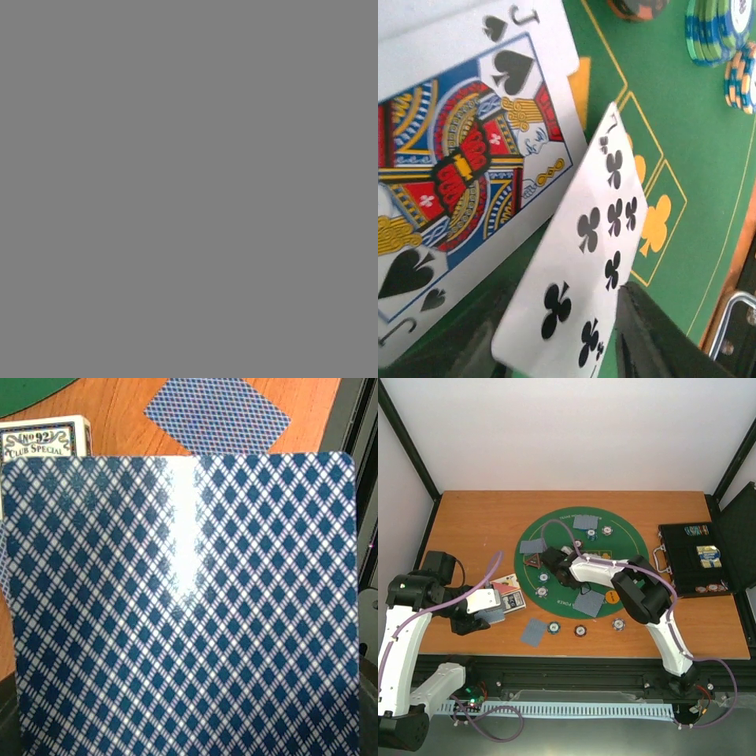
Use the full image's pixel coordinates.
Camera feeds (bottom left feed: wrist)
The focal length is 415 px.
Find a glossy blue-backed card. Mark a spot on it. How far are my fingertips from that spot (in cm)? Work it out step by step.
Where the fingertips would meet: at (200, 670), depth ≈ 9.5 cm
Glossy blue-backed card: at (184, 614), depth ≈ 6.9 cm
Ahead = object depth - fingertip depth = 6.9 - 9.5 = -2.6 cm
Right of the fingertips ≈ -0.3 cm
Down from the fingertips ≈ -1.9 cm
Distance = √(ahead² + right² + down²) = √((-2.6)² + (-0.3)² + (-1.9)²) = 3.2 cm
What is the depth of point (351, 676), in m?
0.072
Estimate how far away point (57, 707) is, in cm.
6.6
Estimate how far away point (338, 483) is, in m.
0.075
